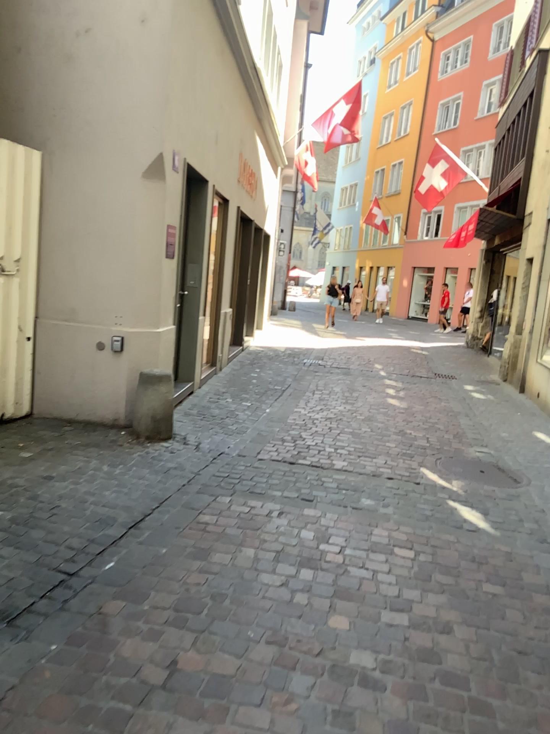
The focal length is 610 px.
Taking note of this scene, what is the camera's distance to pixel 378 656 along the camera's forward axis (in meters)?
2.32

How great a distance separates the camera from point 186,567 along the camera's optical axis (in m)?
2.86

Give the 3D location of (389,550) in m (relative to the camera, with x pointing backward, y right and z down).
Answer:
(-3.27, 0.61, 1.00)

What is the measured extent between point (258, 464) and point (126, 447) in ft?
3.32

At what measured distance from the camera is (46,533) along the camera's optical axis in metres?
3.06

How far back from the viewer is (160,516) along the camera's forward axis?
3.44m

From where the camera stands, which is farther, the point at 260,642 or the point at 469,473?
the point at 469,473

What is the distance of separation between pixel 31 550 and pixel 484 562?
231cm

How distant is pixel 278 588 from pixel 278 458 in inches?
79.8

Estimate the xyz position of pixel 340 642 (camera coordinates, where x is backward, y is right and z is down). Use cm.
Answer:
(-238, 25, 108)

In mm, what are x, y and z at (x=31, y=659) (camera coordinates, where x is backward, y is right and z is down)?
(-2129, -855, 1028)

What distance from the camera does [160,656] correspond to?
7.17 feet

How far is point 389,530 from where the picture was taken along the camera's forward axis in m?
3.56

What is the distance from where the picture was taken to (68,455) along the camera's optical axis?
4.25 metres

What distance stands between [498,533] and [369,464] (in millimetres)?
1266

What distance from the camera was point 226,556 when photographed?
3.02 m

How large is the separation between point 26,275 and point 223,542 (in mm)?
2977

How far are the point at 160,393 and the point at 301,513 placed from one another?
5.64 feet

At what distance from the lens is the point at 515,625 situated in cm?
266
